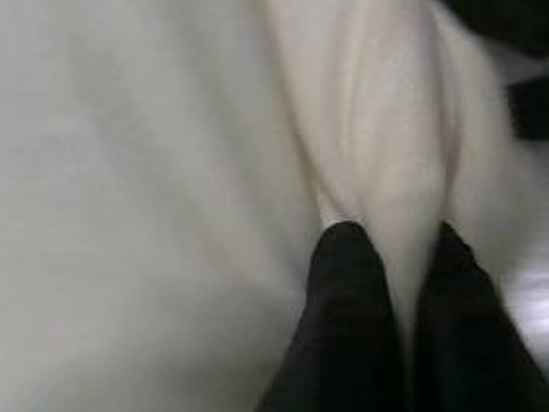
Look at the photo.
Question: Does the surface at column 278, row 409 appear deeper in the image than the surface at column 319, row 182?
Answer: no

Question: How far is the surface at column 254, row 231 from me, looking through this camera (millimeters)?
Answer: I'd say 103 mm.

Question: I want to know how far the surface at column 122, row 268 is from the surface at column 139, row 108. (in millimeters)
Answer: Around 21 mm.

Question: Please report the distance between the lens and the surface at column 126, row 145. (in millimeters)
Answer: I'd estimate 106 mm.

Question: If I'm looking through this camera, how far away is the surface at column 186, row 223 (millimeters)?
Answer: It's about 105 mm away.

Question: Compute the depth of the surface at column 122, row 268 in camera coordinates. (in millimeters)
Answer: I'd say 108 mm.

Question: Taking depth into account, what's the distance between the surface at column 254, row 231 and the surface at column 126, row 145 (millimeters)?
Answer: About 21 mm apart.

